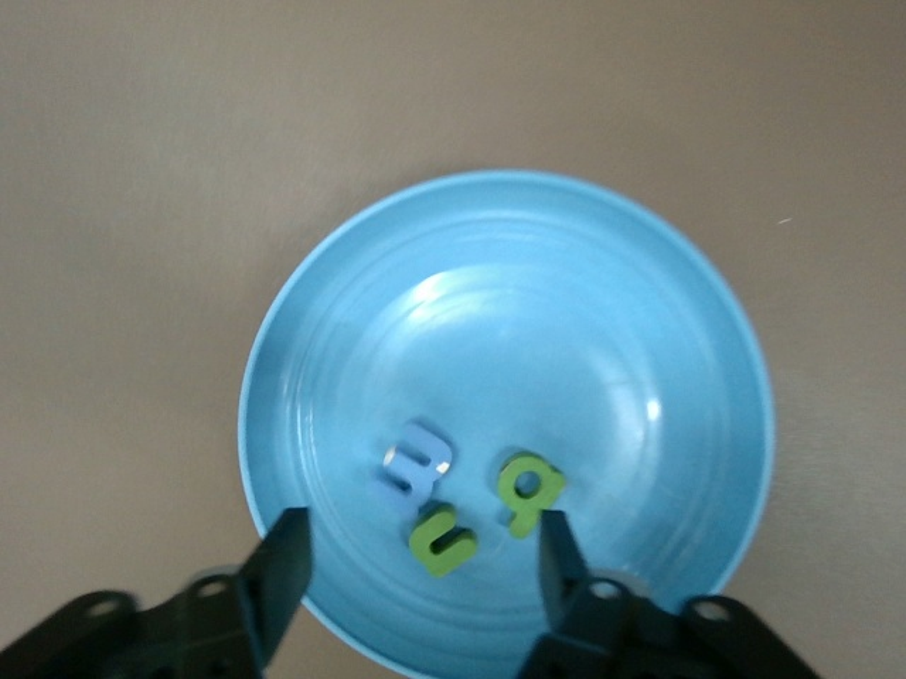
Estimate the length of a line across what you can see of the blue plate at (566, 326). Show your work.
True size ≈ 19.7 cm
Opposite edges: (254, 519), (744, 314)
Size in the image = √((744 − 254)² + (519 − 314)²) = 531 px
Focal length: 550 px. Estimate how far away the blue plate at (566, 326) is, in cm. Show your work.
Depth = focal length × true size ÷ size in the image = 550 × 19.7 ÷ 531 = 20.4 cm
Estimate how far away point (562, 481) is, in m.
0.22
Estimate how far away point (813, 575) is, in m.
0.23
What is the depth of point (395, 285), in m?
0.22
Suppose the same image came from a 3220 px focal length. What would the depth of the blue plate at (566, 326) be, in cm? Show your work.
Depth = focal length × true size ÷ size in the image = 3220 × 19.7 ÷ 531 = 119.5 cm
